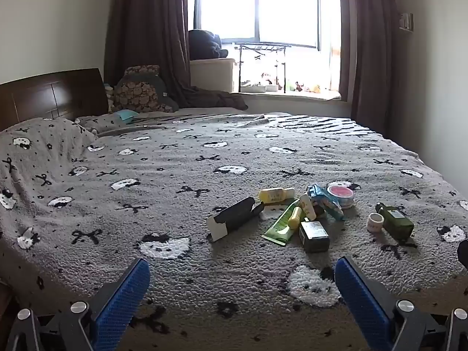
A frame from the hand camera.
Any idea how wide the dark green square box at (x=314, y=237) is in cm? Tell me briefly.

I'd estimate 4.8 cm.

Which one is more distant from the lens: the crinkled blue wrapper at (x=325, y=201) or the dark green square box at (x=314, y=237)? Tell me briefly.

The crinkled blue wrapper is the more distant one.

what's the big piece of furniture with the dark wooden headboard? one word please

bed

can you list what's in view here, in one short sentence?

there's a bed with a grey patterned cover, a pile of small boxes, tubes and containers, a pillow, dark curtains, a window and two blue gripper jaws.

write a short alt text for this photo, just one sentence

a robot gripper faces a cluster of small items lying on a grey patterned bedspread in a bedroom with a bright window.

